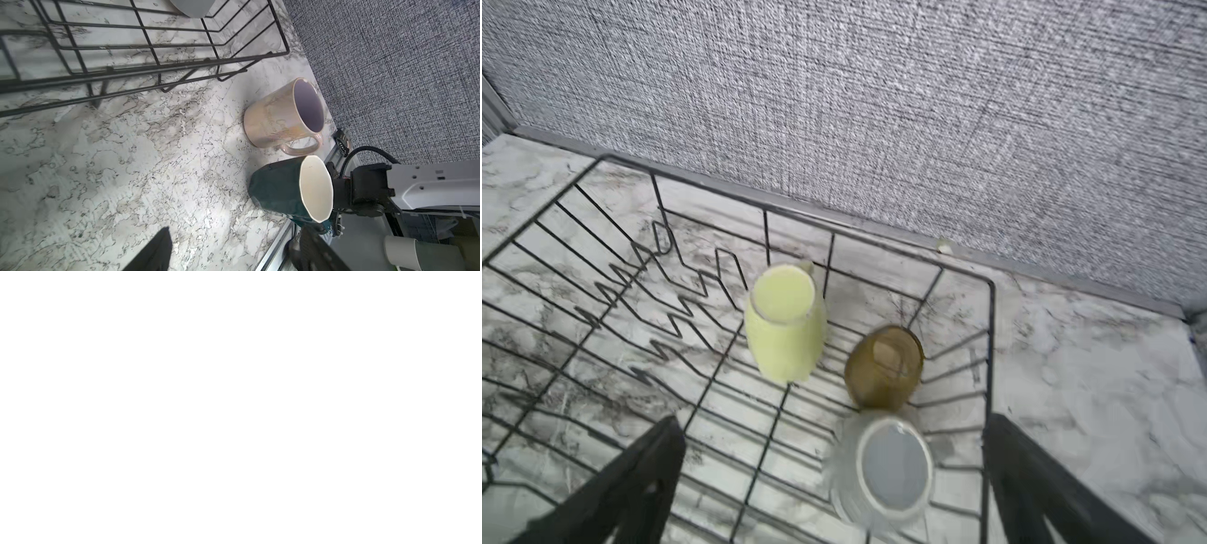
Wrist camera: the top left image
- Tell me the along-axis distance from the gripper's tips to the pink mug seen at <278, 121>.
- About 18.9 cm, forward only.
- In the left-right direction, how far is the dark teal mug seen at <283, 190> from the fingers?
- Approximately 6.8 cm right.
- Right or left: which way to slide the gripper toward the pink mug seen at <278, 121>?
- Right, I think.
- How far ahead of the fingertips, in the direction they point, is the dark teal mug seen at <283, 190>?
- Estimated 11.9 cm.
